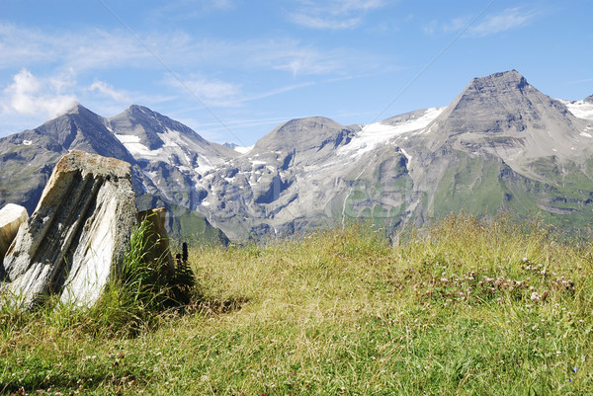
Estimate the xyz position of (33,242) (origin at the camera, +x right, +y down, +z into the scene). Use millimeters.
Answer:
(-5059, 854, 7617)

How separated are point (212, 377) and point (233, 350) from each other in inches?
26.7

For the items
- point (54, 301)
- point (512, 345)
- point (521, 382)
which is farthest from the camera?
point (54, 301)

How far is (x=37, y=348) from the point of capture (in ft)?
18.3

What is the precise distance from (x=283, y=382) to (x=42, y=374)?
294cm

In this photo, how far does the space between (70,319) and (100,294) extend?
1.83ft

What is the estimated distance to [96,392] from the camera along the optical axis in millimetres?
4668

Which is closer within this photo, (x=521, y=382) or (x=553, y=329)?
(x=521, y=382)

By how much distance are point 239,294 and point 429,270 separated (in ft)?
14.2

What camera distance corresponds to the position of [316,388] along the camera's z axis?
15.7 ft

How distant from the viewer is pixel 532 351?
5059 mm

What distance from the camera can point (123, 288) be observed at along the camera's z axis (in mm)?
6922

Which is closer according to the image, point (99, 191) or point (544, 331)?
point (544, 331)

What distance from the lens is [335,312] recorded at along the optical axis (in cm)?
724

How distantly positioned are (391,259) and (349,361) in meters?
5.71

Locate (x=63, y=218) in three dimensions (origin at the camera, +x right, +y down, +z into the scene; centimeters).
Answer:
(-468, 42, 797)

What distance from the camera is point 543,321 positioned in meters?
5.80

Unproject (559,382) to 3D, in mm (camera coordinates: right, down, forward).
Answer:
(2887, 2026, 4348)

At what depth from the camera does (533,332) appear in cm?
560

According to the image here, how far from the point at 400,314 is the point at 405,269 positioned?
2631mm

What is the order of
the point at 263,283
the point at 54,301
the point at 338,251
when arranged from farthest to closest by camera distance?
the point at 338,251 → the point at 263,283 → the point at 54,301

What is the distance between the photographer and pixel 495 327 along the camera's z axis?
5.96 meters

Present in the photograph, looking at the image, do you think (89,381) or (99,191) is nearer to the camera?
(89,381)
